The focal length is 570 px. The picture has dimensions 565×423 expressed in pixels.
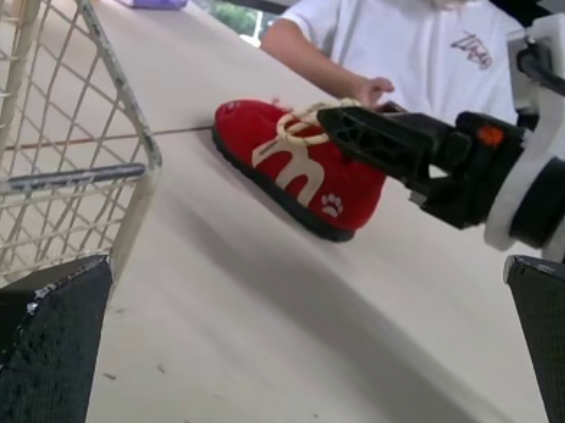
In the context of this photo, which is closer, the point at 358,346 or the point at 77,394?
the point at 77,394

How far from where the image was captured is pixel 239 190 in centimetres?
38.7

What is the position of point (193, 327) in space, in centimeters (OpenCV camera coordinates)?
(-4.0, 5.2, 25.3)

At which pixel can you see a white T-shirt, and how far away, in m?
(415, 15), 0.988 m

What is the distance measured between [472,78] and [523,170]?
0.794 metres

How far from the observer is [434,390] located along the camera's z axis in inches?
11.69

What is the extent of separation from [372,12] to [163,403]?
35.32 inches

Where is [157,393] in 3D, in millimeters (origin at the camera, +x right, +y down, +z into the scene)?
(-47, 70, 213)

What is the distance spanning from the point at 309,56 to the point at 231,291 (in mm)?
673

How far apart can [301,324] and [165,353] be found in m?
0.084

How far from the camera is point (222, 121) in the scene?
40.8cm

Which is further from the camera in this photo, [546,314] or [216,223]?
[216,223]

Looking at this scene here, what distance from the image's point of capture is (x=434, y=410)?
0.926ft

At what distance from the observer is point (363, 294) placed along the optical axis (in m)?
0.349

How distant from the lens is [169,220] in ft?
1.034

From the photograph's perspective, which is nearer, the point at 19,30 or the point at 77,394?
the point at 77,394

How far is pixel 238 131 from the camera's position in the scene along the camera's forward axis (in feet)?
1.312

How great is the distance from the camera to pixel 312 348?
0.918 ft
